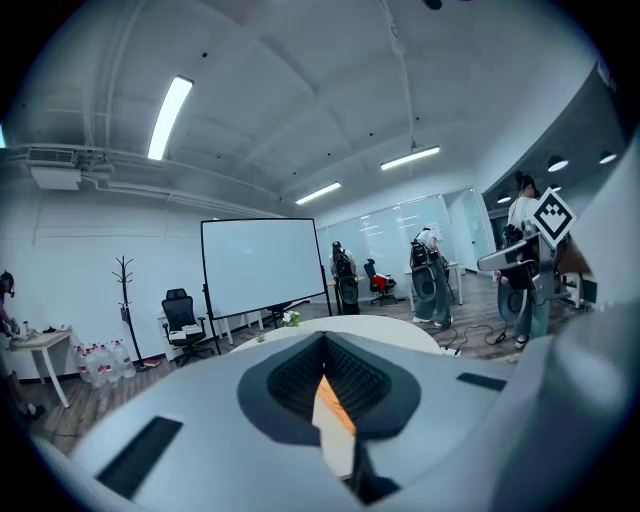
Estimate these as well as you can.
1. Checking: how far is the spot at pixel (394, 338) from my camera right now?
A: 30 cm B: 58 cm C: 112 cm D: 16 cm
B
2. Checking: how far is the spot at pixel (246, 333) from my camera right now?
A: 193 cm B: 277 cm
B
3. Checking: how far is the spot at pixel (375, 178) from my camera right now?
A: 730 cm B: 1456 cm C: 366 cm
C
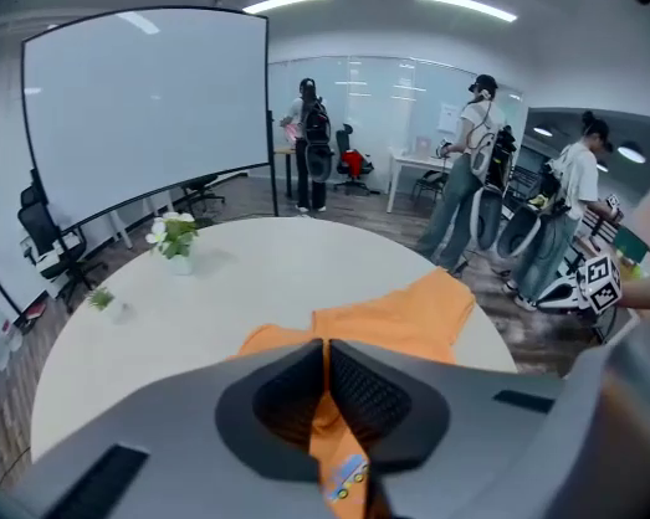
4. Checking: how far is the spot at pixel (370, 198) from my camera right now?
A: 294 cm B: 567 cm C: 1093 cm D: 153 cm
A
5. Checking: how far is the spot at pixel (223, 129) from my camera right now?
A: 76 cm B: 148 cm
A
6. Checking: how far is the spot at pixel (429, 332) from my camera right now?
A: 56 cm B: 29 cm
B
